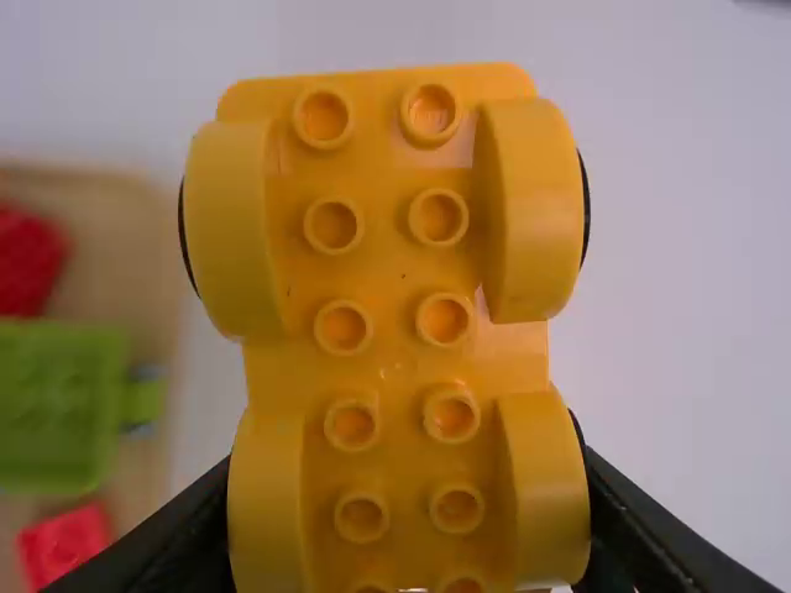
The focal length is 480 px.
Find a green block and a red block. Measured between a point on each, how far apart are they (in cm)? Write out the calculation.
Green block: pixel (56, 402), depth ≈ 19.5 cm
Red block: pixel (63, 544), depth ≈ 20.9 cm
Difference in the image plane ≈ 6.6 cm
Depth difference = 20.9 - 19.5 = 1.4 cm
Distance = √(difference in the image plane² + depth difference²) = √(6.6² + 1.4²) = 6.7 cm
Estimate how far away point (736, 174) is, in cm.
30.7
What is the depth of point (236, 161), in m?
0.065
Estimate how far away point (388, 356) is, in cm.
7.6
